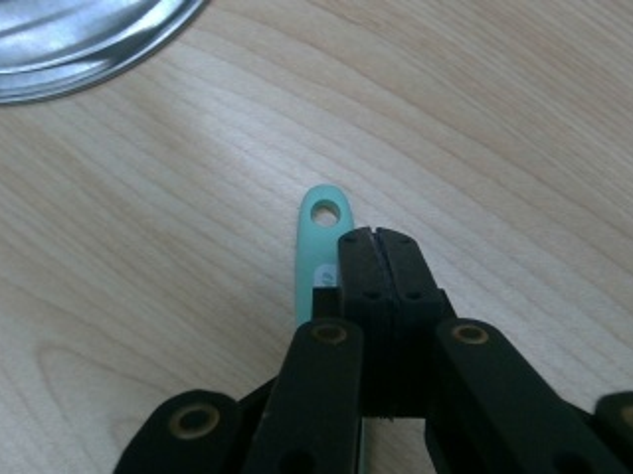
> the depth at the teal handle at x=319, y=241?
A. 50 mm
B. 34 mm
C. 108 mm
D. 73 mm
C
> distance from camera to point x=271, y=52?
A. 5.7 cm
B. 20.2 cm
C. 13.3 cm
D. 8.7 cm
C
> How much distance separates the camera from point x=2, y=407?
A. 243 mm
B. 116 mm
B
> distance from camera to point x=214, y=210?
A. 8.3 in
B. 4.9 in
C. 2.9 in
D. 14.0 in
B
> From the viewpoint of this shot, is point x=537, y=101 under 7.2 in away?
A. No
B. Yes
B
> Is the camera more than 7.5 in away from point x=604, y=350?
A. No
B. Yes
A
